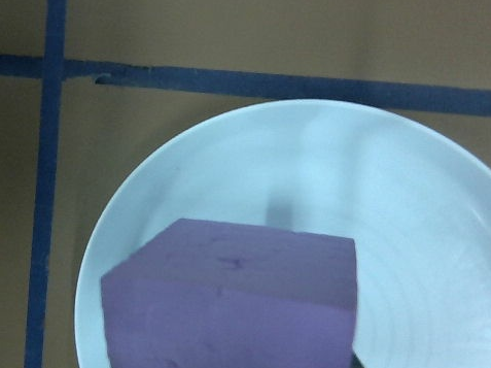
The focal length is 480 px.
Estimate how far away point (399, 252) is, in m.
0.188
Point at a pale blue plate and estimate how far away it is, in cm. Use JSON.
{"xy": [402, 288], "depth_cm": 18.9}
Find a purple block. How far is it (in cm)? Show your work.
Pixel: (230, 333)
Edge pixels: (105, 330), (354, 330)
Span in pixels = 354 - 105 = 249 px
Physical span ≈ 6.5 cm
Depth = focal length · physical span / span in pixels = 480 · 6.5 / 249 = 12.5 cm
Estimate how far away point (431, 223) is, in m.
0.183
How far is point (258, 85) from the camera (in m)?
0.197
